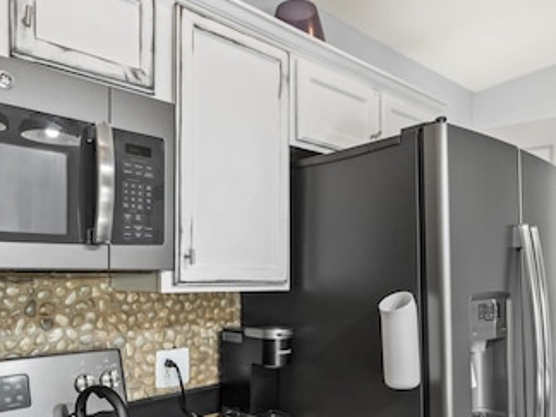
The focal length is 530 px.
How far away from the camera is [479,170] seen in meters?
1.43

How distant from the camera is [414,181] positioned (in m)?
1.38

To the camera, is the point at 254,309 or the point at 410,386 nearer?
the point at 410,386

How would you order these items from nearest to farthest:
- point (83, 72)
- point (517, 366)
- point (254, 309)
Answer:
point (83, 72) → point (517, 366) → point (254, 309)

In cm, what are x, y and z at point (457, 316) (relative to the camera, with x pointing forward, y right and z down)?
(132, 46, 28)

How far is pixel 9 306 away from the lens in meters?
1.35

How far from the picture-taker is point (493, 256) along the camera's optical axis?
4.77 ft

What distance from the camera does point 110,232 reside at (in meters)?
1.13

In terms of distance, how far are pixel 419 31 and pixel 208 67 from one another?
1.54 m

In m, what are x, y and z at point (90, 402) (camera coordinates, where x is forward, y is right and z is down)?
(1.35, -0.50, 0.51)

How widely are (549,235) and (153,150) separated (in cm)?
133

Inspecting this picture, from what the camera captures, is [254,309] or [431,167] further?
[254,309]

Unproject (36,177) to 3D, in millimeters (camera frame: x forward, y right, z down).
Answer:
(1088, -488, -58)

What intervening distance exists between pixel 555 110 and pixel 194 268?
2.62 metres

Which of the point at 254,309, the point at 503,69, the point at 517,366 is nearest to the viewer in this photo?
the point at 517,366

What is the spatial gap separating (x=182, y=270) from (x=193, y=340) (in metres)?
0.48

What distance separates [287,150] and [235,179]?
0.24 metres

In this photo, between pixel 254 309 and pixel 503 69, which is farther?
pixel 503 69

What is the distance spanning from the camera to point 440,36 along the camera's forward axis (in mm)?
2710

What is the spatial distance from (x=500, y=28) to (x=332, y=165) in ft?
5.27

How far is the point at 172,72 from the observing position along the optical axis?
137cm

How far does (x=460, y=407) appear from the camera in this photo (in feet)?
4.21

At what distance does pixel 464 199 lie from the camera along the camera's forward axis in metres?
1.37
